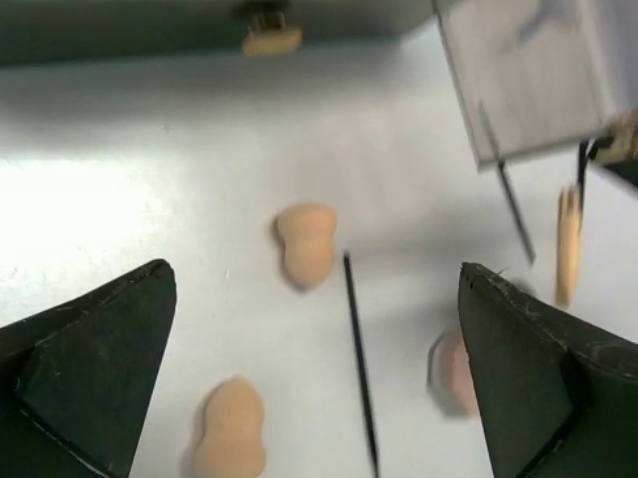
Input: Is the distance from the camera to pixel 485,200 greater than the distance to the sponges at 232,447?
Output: yep
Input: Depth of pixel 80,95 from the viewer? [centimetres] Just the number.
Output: 29.3
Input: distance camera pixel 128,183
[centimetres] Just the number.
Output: 30.1
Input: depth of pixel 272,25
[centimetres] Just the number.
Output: 30.8
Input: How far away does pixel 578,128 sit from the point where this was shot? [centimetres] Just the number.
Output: 24.5
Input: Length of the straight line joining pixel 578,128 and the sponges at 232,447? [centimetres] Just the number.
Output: 24.4
